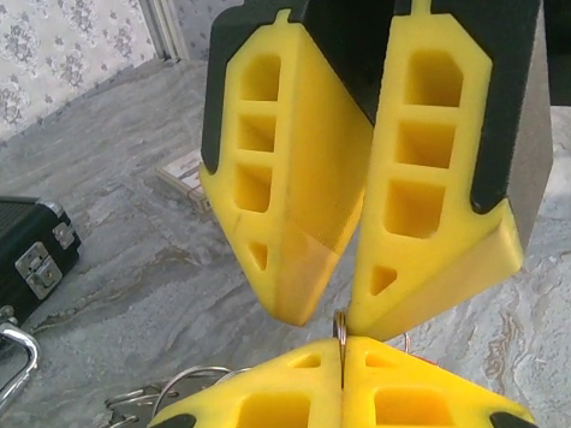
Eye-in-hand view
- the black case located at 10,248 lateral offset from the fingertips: Left: 23.9 centimeters.
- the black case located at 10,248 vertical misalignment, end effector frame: Down: 11.5 centimeters.
